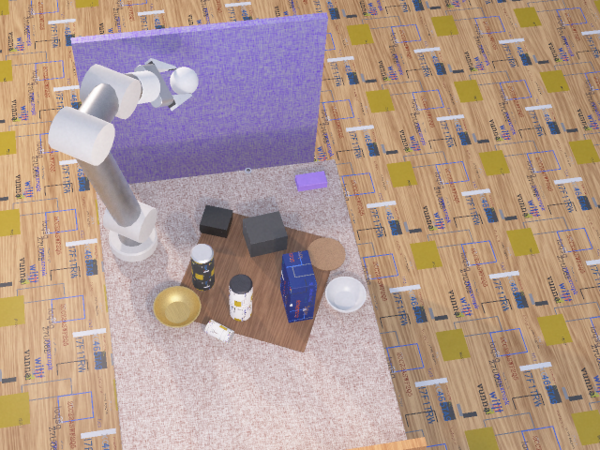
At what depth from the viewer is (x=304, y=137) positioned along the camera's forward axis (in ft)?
10.06

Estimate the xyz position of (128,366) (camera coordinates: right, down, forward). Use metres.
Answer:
(-0.390, 0.321, 2.411)

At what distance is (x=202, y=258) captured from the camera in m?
2.42

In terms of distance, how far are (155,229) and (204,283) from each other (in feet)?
0.66

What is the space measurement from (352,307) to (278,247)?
0.23 meters

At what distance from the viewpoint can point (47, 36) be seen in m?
4.15

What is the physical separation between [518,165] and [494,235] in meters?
0.34

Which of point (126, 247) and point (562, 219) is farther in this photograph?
point (562, 219)

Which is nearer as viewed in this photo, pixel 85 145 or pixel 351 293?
pixel 85 145

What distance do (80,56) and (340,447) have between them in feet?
3.76

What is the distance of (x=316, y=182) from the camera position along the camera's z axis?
2700 millimetres

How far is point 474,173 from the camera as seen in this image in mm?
3878

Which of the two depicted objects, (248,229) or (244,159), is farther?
(244,159)

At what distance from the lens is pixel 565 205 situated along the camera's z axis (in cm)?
381.7

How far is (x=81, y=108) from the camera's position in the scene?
83.24 inches

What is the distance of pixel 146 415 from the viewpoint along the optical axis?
92.36 inches

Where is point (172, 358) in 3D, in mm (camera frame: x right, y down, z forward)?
(-293, 306, 2427)
